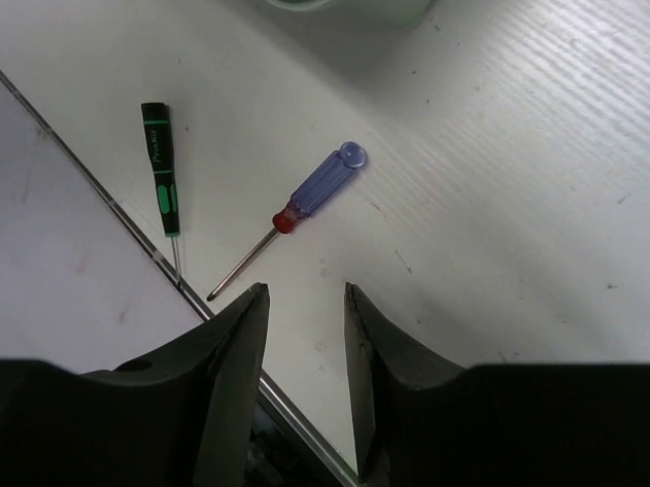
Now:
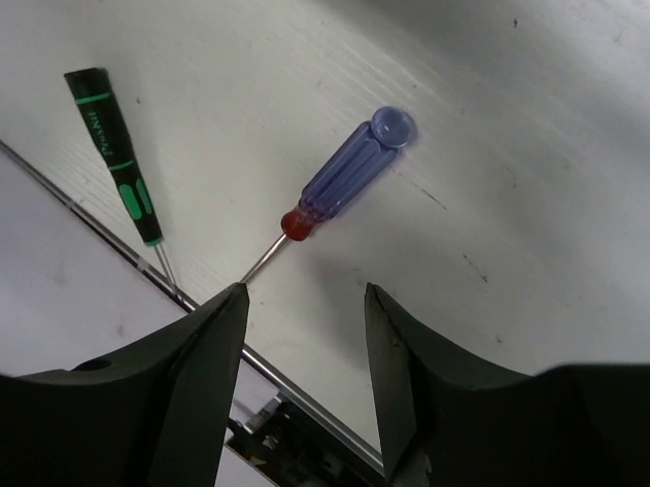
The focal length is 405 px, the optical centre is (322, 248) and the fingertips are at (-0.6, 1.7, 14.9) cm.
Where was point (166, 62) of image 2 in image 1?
[213, 104]
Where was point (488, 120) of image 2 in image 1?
[412, 157]
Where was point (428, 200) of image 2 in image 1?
[374, 209]
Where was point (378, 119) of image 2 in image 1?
[344, 148]
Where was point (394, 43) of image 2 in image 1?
[358, 106]
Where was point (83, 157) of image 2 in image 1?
[135, 166]
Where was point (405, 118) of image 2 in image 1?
[361, 150]
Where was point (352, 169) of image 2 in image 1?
[325, 181]
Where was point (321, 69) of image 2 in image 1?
[314, 118]
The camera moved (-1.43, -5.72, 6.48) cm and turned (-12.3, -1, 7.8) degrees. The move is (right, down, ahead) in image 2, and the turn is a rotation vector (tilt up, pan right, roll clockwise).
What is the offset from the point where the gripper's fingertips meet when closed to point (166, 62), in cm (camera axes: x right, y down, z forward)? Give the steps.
Match in image 1: (213, 104)
Lens distortion: small
With the camera's turn undone = (213, 104) rotated by (12.3, 1, -7.8) degrees = (183, 16)
Disparity in y = 16 − 62 = -46 px
Pixels from centre = 16 − 248 = -232 px
Depth = (focal length × move down − pixels from centre × move ahead) / disparity = (405 × (-5.72) − (-232) × 6.48) / (-46) = (-2316.6 − (-1503.36)) / (-46) = -813.24 / (-46) = 17.7 cm
Right of the camera ≈ -7.0 cm
Down from the camera ≈ -8.3 cm
From the fingertips = (right, down, depth) − fingertips = (-7.0, -8.3, 17.7) − (-0.6, 1.7, 14.9) = (-6.4, -10.0, 2.8) cm
Between the fingers? no
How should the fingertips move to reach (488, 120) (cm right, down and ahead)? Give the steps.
Match in image 1: (412, 157)
Lens distortion: small
With the camera's turn undone = (412, 157) rotated by (12.3, 1, -7.8) degrees = (406, 46)
Disparity in x = 406 − 488 = -82 px
Pixels from centre = 406 − 322 = 84 px
Depth = (focal length × move right − pixels from centre × move ahead) / disparity = (405 × (-1.43) − 84 × 6.48) / (-82) = (-579.15 − 544.32) / (-82) = -1123.47 / (-82) = 13.7 cm
Right of the camera = (x − centre x) × depth / focal length = (488 − 322) × 13.7 / 405 = 5.6 cm
Down from the camera = (y − centre y) × depth / focal length = (120 − 248) × 13.7 / 405 = -4.3 cm
From the fingertips = (right, down, depth) − fingertips = (5.6, -4.3, 13.7) − (-0.6, 1.7, 14.9) = (6.2, -6.0, -1.2) cm
Between the fingers? no
